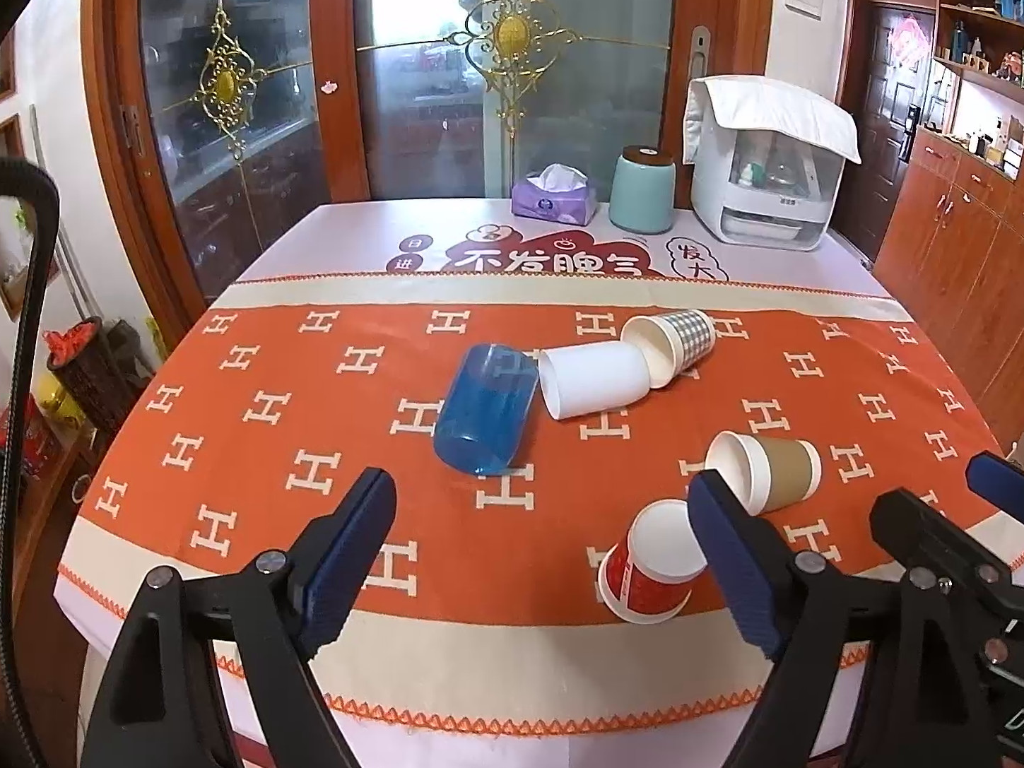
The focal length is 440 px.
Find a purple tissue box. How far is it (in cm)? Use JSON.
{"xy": [572, 208], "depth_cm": 72.8}
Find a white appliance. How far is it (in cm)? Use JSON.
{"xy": [768, 147], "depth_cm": 62.3}
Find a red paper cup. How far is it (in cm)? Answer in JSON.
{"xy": [646, 574], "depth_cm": 22.9}
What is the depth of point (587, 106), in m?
0.766
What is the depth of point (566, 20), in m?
0.642
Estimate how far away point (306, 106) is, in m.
0.754
